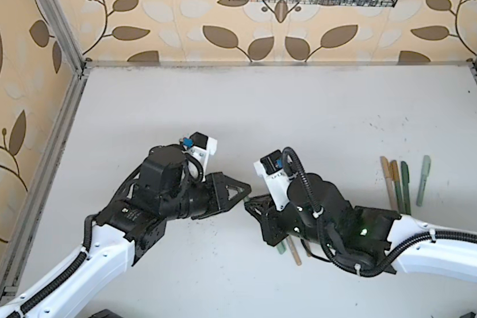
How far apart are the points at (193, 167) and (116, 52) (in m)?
0.676
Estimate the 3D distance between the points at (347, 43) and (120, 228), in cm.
86.1
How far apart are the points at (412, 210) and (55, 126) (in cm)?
94.8
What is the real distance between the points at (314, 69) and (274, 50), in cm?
13.0
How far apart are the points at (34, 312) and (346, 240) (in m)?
0.393
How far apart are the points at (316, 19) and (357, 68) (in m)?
0.196
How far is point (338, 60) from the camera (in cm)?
126.0
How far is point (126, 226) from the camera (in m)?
0.586
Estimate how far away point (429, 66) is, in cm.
125.7
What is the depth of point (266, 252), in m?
0.889
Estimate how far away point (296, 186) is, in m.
0.618
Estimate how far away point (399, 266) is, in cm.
55.7
